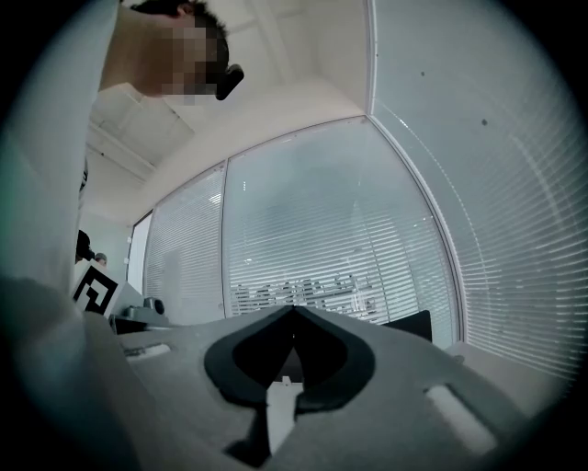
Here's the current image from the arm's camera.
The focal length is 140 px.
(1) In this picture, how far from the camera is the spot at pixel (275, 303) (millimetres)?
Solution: roughly 643 millimetres
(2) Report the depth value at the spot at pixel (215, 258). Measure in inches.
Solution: roughly 31.9 inches
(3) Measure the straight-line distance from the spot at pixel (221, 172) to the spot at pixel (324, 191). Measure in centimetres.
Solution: roughly 90.4 centimetres
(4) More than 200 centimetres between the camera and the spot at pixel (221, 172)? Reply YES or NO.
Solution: NO
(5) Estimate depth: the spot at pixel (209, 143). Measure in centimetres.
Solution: roughly 130.1 centimetres
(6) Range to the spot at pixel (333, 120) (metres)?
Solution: roughly 0.927 metres
